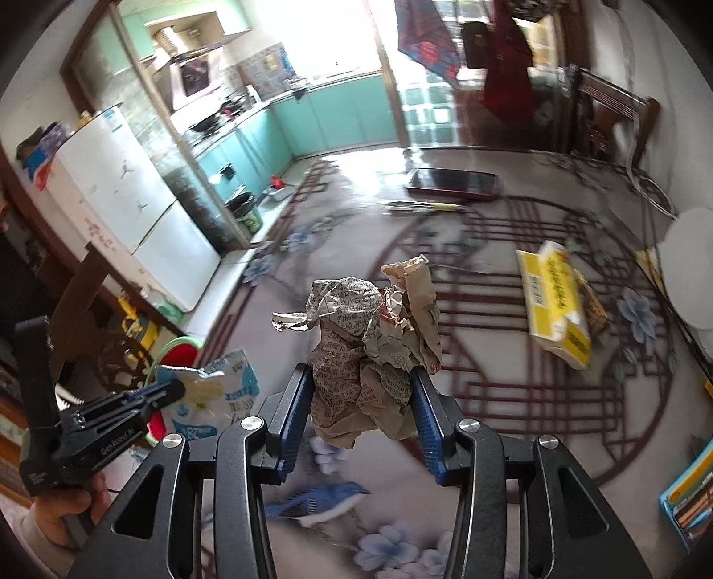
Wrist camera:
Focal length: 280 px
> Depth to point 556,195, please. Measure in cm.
Roughly 36.3 centimeters.
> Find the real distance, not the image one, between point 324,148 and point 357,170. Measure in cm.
approx 236.8 centimeters
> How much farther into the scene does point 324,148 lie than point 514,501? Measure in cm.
Roughly 235.2 centimeters farther from the camera.
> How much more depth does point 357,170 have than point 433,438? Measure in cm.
48.4 centimeters behind.
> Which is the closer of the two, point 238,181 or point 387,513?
Point 387,513 is closest.
